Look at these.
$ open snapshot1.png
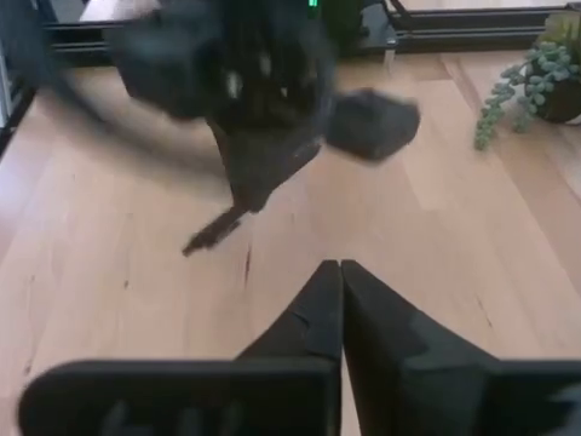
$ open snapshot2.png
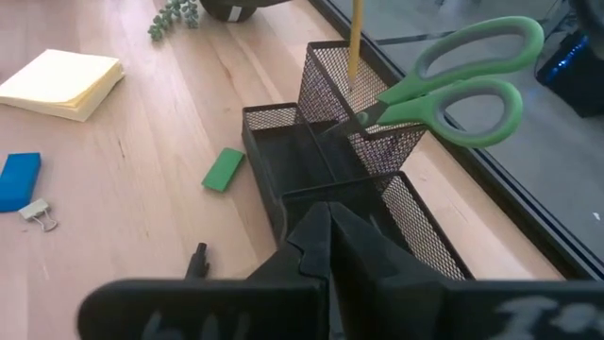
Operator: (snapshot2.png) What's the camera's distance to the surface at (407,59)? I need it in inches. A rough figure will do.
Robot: That's 84 in.
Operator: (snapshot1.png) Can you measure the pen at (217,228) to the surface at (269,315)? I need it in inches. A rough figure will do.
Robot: Looks like 3 in.
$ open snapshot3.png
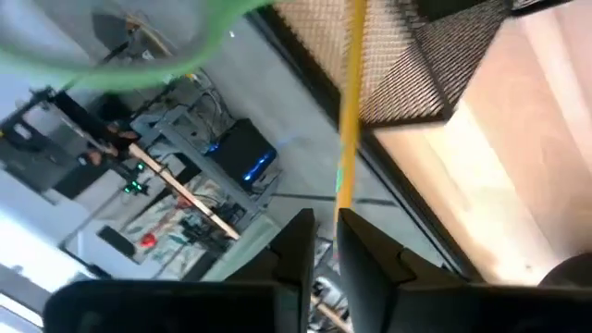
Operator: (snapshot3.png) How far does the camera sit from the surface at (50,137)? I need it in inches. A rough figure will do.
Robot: Somewhere near 95 in.
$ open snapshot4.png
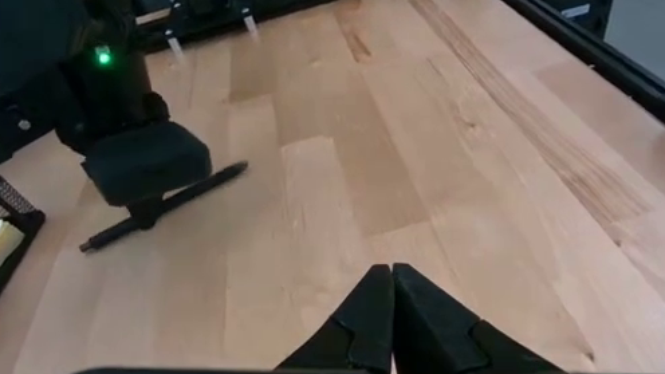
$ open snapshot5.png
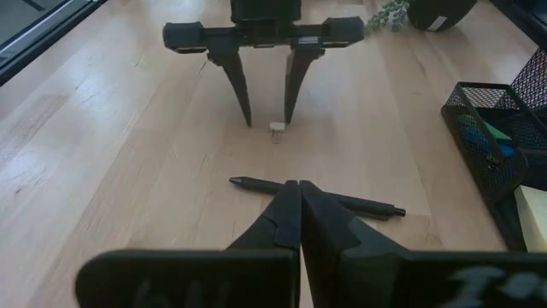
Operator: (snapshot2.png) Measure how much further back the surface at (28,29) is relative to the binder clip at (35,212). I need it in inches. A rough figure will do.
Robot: 5 in farther.
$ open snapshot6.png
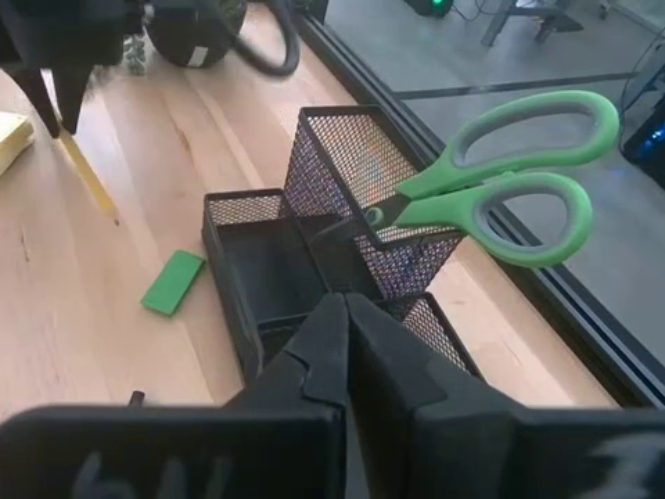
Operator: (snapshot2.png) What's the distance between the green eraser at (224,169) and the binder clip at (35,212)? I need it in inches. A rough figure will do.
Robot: I'd say 5 in.
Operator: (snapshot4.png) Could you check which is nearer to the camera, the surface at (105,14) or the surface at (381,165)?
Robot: The surface at (105,14) is nearer.
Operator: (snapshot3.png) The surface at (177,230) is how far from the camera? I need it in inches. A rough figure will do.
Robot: Close to 137 in.
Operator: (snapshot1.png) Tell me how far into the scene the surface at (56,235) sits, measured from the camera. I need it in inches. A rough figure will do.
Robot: Roughly 12 in from the viewpoint.
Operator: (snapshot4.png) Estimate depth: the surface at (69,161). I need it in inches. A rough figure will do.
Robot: That's 18 in.
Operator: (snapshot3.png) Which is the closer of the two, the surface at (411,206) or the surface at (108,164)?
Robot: Should be the surface at (411,206).
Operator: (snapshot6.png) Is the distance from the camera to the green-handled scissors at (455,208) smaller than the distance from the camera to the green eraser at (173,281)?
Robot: Yes.
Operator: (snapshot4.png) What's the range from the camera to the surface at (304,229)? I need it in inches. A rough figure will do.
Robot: Around 12 in.
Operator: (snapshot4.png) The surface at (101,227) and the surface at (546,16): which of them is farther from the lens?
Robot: The surface at (546,16).
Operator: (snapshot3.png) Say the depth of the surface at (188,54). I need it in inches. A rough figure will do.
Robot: Roughly 4 in from the viewpoint.
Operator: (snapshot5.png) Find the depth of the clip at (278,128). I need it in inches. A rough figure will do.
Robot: It's roughly 11 in from the lens.
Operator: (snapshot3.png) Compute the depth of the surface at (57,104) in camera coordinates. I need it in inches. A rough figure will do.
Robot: Looks like 93 in.
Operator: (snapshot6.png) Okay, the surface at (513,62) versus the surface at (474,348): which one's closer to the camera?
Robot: I'd say the surface at (474,348).
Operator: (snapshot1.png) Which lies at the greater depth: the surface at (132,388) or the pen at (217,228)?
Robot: I think the pen at (217,228).
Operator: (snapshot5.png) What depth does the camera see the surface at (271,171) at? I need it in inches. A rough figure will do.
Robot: Estimated at 10 in.
